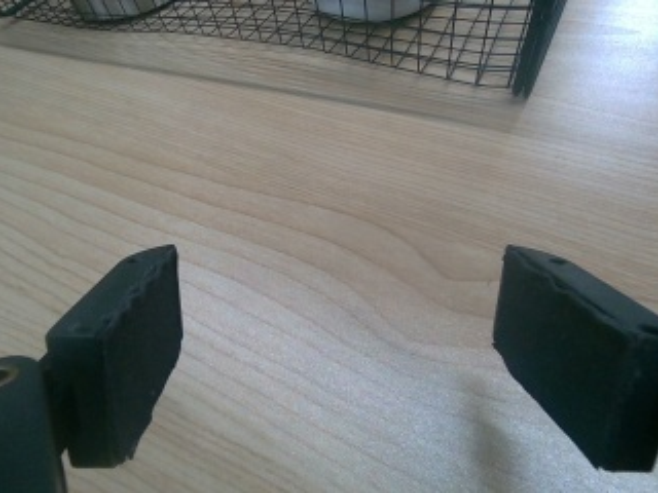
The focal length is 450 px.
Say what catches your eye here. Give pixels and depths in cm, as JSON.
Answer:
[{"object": "basket", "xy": [399, 42], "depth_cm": 23.3}]

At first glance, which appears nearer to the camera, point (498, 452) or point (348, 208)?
point (498, 452)

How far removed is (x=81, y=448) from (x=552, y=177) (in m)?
0.167

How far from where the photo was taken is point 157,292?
0.081 meters

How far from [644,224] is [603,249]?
1.8cm

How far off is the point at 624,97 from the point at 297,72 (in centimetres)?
14.5

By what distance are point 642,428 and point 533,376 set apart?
0.021 metres

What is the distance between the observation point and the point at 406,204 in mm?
168

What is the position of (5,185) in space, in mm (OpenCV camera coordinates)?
(-155, -29, 203)

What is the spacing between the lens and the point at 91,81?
252 mm

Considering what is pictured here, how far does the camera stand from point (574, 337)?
77mm

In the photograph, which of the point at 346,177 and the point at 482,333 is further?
the point at 346,177

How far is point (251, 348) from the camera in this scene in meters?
0.140

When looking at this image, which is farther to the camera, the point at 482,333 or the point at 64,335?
the point at 482,333

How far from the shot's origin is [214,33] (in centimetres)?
26.5

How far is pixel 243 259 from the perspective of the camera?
0.527 feet

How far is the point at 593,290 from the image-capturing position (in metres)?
0.078

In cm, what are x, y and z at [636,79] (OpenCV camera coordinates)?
(12.8, -7.0, 19.5)
